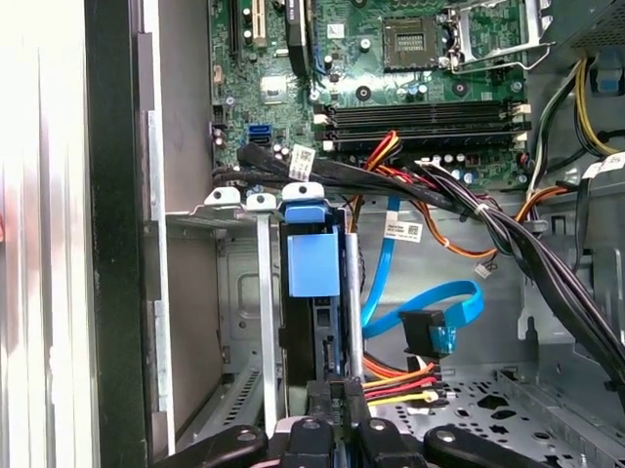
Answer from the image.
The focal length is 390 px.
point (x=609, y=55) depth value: 283 millimetres.
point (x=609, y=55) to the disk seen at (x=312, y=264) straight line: 290 millimetres.
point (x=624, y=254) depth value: 207 millimetres.
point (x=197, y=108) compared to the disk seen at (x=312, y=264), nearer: The disk seen at (x=312, y=264).
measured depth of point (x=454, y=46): 294 millimetres.
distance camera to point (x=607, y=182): 214 millimetres.
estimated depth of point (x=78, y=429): 326 millimetres.
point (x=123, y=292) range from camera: 148 millimetres.
